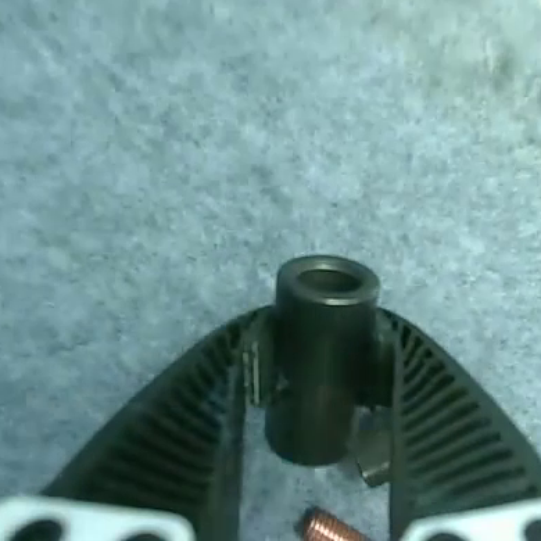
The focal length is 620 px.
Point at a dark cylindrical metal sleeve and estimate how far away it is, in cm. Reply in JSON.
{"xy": [326, 294], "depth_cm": 11.4}
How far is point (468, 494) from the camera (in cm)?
8.0
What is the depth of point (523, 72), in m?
0.161
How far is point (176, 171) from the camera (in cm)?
16.1
